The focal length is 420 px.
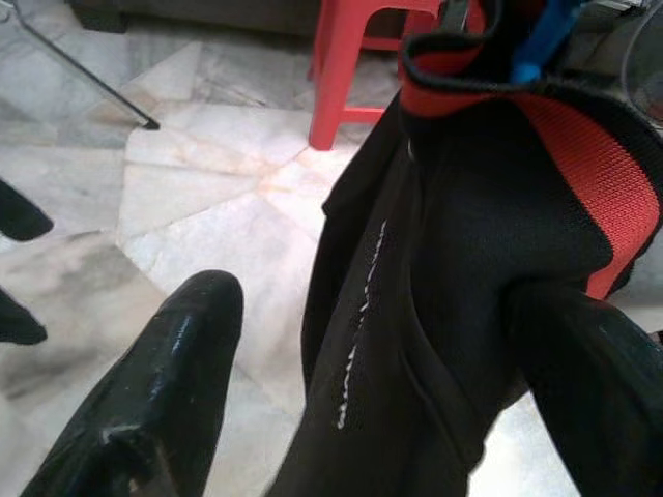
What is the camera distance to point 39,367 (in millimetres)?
780

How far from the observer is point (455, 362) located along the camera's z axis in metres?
0.095

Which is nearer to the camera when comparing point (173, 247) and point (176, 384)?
point (176, 384)

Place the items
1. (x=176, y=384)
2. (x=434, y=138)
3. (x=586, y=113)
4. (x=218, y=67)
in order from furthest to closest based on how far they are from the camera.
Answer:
(x=218, y=67), (x=434, y=138), (x=586, y=113), (x=176, y=384)

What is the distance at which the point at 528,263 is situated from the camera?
9.2 centimetres

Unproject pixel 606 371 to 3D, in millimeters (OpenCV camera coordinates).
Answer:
(43, 19, 66)

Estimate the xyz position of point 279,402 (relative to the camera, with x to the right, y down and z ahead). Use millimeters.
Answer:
(-109, 288, 793)

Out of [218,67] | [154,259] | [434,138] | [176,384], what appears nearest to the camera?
[176,384]

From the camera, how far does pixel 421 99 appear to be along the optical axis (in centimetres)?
9.9

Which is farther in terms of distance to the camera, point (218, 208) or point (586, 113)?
point (218, 208)

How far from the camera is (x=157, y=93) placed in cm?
117.0

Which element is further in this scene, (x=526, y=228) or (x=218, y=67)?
(x=218, y=67)

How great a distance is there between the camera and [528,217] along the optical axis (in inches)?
3.63

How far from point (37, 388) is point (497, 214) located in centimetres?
92.4

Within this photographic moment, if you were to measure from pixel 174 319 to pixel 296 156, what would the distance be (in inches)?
42.15

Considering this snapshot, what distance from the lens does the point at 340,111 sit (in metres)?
1.044

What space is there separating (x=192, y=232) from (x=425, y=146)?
0.915 m

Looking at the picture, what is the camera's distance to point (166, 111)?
3.736 ft

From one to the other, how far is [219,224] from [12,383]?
48.9 centimetres

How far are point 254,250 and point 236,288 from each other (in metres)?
0.870

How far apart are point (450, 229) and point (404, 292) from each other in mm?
19

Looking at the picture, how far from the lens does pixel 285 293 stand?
0.904 meters

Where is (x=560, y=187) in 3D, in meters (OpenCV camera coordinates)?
(0.049, -0.014, 0.091)
